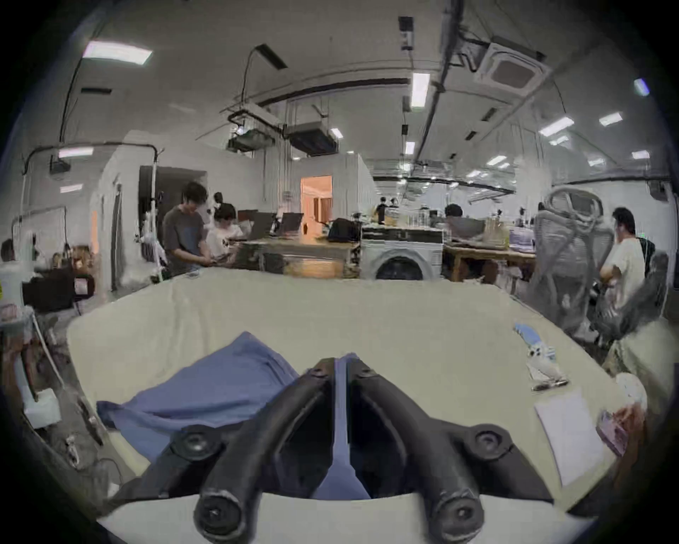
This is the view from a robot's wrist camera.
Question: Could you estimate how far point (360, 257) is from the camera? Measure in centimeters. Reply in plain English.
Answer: In camera coordinates, point (360, 257) has a depth of 144.0 cm.

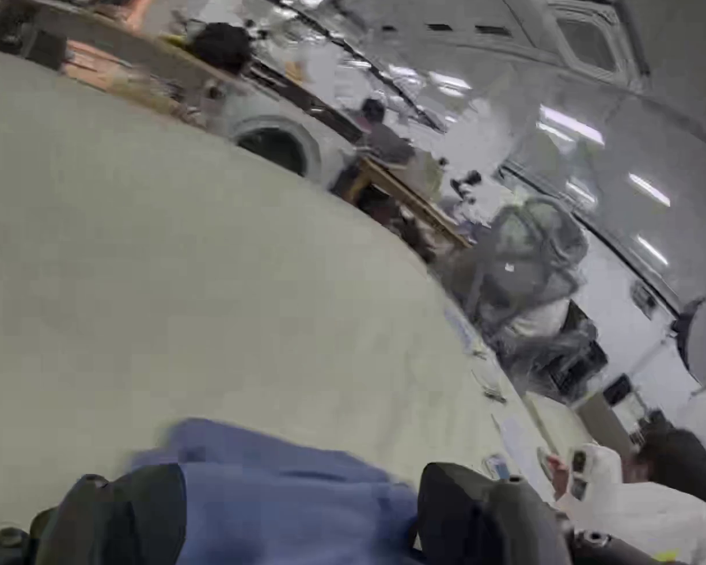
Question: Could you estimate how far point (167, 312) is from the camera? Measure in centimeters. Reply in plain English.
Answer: In camera coordinates, point (167, 312) has a depth of 24.7 cm.

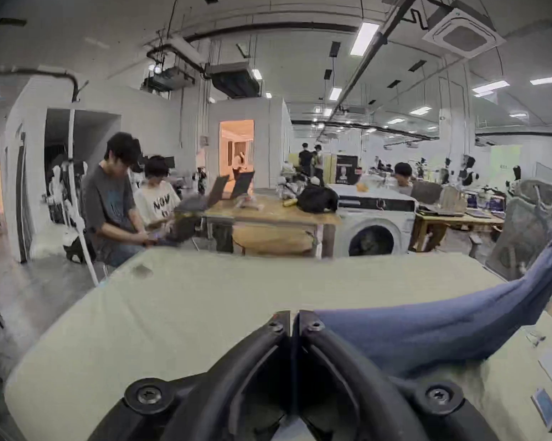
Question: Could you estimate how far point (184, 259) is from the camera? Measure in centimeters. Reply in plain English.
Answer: In camera coordinates, point (184, 259) has a depth of 94.3 cm.

